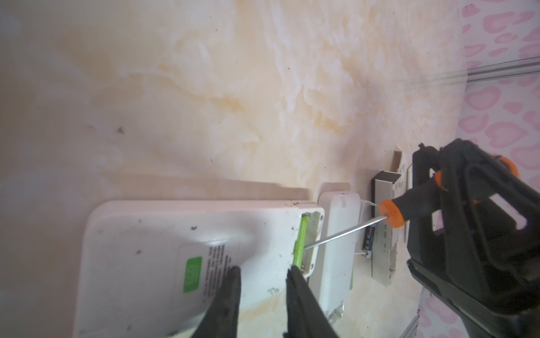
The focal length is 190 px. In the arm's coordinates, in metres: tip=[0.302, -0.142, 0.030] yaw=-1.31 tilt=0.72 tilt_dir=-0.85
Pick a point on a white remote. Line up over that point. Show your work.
White remote: pixel (163, 233)
Going straight down, the gripper lands at: (249, 267)
Gap right in the picture ~ -0.040 m
Gap up in the picture ~ 0.030 m
Picture right, in the arm's axes = (cos(yaw), sin(yaw)) = (cos(-1.31), sin(-1.31)) = (0.258, -0.966)
Picture up, in the arm's axes = (-sin(yaw), cos(yaw)) = (0.966, 0.258)
Move = gap right * picture right + gap up * picture up = -0.040 * (0.258, -0.966) + 0.030 * (0.966, 0.258) = (0.019, 0.046) m
Target = tip + move = (0.302, -0.142) + (0.019, 0.046) = (0.321, -0.096) m
Length of the move = sqrt(0.019**2 + 0.046**2) = 0.050 m
Lined up to begin with (within 0.02 m)? 0.050 >= 0.02, so no
